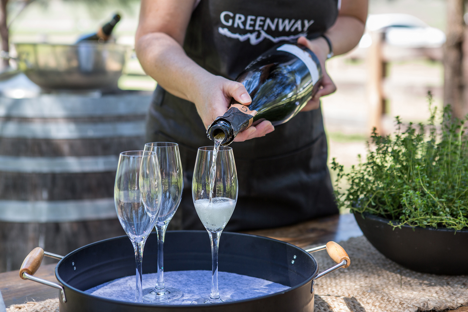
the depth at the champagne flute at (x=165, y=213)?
93.8 cm
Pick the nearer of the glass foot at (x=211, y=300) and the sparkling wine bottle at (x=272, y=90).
The glass foot
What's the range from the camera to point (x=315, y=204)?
128.9 cm
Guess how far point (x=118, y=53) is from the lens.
163.0 cm
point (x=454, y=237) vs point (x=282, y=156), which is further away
Point (x=282, y=156)
